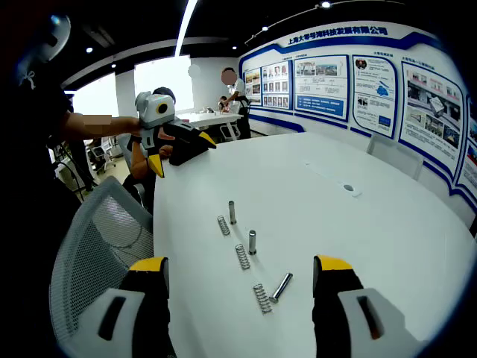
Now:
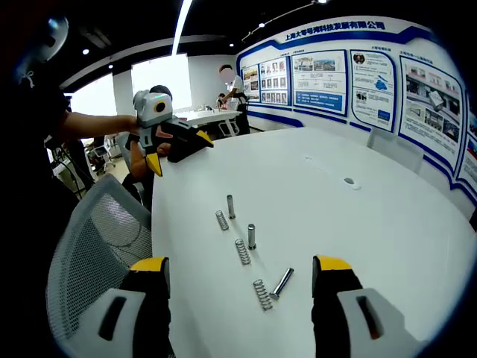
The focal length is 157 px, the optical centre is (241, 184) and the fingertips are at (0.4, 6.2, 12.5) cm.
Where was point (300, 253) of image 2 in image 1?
[300, 256]
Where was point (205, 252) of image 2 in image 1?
[206, 256]
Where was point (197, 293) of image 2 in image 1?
[198, 296]
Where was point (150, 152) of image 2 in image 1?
[152, 153]
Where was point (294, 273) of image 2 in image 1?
[293, 278]
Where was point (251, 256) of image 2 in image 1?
[251, 261]
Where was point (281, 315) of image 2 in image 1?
[280, 317]
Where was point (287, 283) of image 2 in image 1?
[286, 287]
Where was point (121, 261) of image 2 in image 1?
[121, 262]
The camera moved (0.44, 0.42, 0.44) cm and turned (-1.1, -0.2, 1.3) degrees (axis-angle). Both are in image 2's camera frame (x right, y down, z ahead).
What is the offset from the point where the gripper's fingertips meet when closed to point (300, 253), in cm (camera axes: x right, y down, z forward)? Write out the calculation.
Same point in image 1: (300, 256)
Lens distortion: too large to triangulate
Depth ≈ 25.5 cm
Right of the camera ≈ 10.9 cm
Down from the camera ≈ 12.7 cm
From the fingertips = (right, down, depth) − fingertips = (10.9, 12.7, 25.5) − (0.4, 6.2, 12.5) = (10.5, 6.5, 13.0) cm
If I closed now, would that point be between the fingertips? no
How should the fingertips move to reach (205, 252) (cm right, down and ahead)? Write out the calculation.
Same point in image 1: (206, 256)
Lens distortion: small
Corrected for the turn = (206, 256) rotated by (1.1, 0.2, -1.3) degrees = (208, 253)
Shift in x = 208 − 205 = 3 px, too small to triangulate
Depth ≈ 27.1 cm
Right of the camera ≈ -6.8 cm
Down from the camera ≈ 12.8 cm
From the fingertips = (right, down, depth) − fingertips = (-6.8, 12.8, 27.1) − (0.4, 6.2, 12.5) = (-7.2, 6.6, 14.6) cm
If I closed now, would that point be between the fingertips? no
